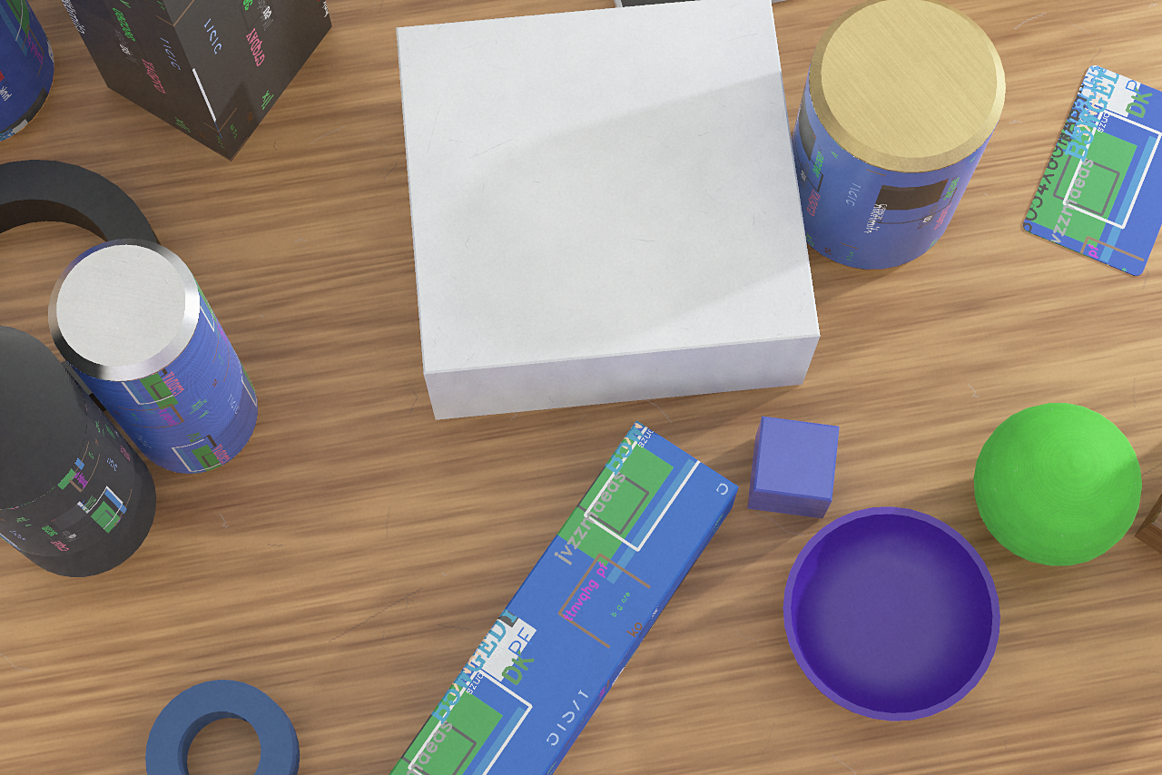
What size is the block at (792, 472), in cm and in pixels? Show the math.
Actual size ≈ 3.8 cm
Opposite edges: (788, 513), (799, 421)
Size in the image = √((799 − 788)² + (513 − 421)²) = 93 px
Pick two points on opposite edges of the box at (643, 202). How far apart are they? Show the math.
Actual size ≈ 15.2 cm
Opposite edges: (412, 224), (798, 189)
Size in the image = √((798 − 412)² + (224 − 189)²) = 388 px
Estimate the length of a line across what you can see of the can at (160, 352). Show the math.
Actual size ≈ 5.3 cm
Opposite edges: (100, 402), (212, 310)
Size in the image = √((212 − 100)² + (402 − 310)²) = 145 px
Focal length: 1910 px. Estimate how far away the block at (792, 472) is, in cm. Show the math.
Depth = focal length × actual size ÷ size in the image = 1910 × 3.8 ÷ 93 = 78.0 cm
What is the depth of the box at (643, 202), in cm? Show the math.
Depth = focal length × actual size ÷ size in the image = 1910 × 15.2 ÷ 388 = 74.8 cm
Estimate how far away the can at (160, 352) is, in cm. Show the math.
Depth = focal length × actual size ÷ size in the image = 1910 × 5.3 ÷ 145 = 69.8 cm
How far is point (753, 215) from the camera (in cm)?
74.9
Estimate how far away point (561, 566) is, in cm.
73.5
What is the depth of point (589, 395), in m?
0.779
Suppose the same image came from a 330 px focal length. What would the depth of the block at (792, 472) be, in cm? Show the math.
Depth = focal length × actual size ÷ size in the image = 330 × 3.8 ÷ 93 = 13.5 cm
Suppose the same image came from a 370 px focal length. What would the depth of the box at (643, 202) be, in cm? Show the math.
Depth = focal length × actual size ÷ size in the image = 370 × 15.2 ÷ 388 = 14.5 cm
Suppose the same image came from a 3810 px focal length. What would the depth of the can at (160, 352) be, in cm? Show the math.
Depth = focal length × actual size ÷ size in the image = 3810 × 5.3 ÷ 145 = 139.3 cm
